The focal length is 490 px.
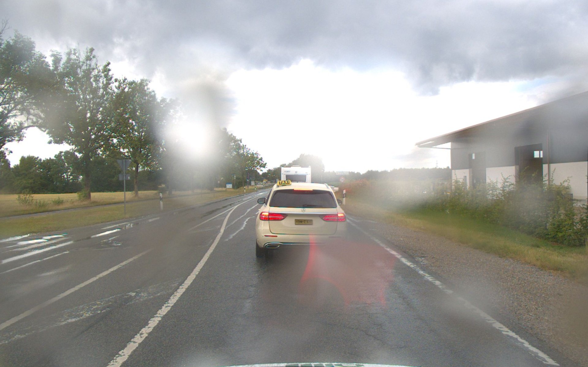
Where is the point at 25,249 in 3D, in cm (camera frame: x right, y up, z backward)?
(-687, -165, -1241)

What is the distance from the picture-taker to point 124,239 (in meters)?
13.6

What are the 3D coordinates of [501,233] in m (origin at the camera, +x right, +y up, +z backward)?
(6.69, -1.67, -16.28)

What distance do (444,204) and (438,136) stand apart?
4014cm

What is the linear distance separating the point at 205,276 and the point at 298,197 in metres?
2.17

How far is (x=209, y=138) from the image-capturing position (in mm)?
67942

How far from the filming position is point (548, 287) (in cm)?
777

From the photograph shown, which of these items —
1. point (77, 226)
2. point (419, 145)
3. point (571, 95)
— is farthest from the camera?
point (419, 145)

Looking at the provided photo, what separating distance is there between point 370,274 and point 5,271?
6.59 meters

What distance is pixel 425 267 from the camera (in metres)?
8.89

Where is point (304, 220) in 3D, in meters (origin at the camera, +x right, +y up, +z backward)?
(0.10, -0.69, -9.05)

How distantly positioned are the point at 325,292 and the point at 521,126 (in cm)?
4330

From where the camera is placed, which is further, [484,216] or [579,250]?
[484,216]

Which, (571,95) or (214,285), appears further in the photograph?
(571,95)

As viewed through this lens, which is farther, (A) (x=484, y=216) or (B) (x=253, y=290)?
(A) (x=484, y=216)

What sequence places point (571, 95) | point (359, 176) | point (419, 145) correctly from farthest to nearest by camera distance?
point (419, 145) > point (359, 176) > point (571, 95)

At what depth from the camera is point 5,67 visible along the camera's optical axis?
30172 millimetres

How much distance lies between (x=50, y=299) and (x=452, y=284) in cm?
569

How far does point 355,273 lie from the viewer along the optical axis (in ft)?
27.4

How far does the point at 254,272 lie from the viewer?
27.9ft

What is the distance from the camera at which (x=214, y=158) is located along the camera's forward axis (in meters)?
68.8

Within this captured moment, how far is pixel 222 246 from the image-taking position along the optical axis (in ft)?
38.5

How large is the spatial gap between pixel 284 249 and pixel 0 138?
27.4m
